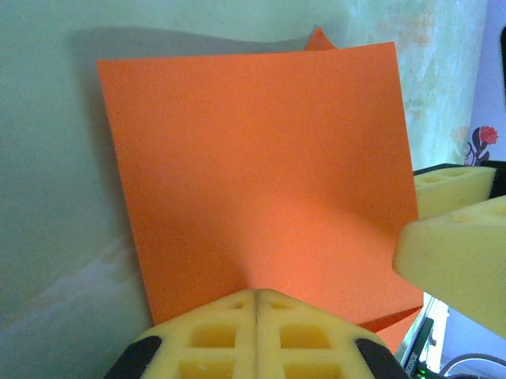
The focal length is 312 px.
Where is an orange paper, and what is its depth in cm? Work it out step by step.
Location: (253, 173)
Edge pixels: (252, 54), (266, 287)
Size in pixels = sqrt((266 - 252)^2 + (287 - 54)^2) = 233 px
Real size ≈ 6.2 cm
Distance = focal length * real size / size in pixels = 312 * 6.2 / 233 = 8.3 cm
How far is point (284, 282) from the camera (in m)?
0.092
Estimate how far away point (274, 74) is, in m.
0.081
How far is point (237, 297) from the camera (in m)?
0.083
